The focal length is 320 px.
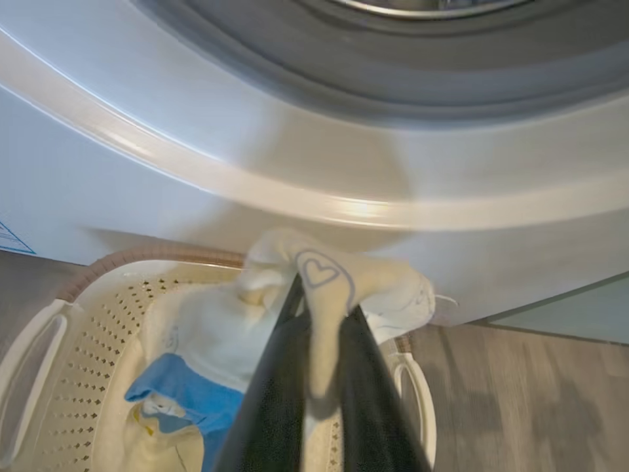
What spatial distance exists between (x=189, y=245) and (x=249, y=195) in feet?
0.338

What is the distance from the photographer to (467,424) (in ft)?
1.470

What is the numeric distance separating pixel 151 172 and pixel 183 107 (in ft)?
0.174

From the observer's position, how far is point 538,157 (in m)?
0.177

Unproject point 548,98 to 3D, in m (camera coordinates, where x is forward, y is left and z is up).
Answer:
(0.144, -0.111, 0.065)

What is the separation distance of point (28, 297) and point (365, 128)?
0.419m

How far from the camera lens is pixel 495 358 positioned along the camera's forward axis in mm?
514

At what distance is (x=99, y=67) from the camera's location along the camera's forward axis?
15.5 centimetres

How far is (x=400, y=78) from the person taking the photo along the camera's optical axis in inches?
6.70

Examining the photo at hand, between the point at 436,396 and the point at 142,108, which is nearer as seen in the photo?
the point at 142,108

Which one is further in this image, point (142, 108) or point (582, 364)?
point (582, 364)

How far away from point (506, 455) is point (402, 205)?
45.3 centimetres

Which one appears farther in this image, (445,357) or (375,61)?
(445,357)

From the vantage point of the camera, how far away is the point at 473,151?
0.181m

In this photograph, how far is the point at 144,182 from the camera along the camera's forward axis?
21.4 cm

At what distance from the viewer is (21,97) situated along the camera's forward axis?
0.516ft

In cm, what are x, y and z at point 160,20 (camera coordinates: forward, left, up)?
(13.4, 6.6, 9.3)

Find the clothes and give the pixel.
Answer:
(325, 275)
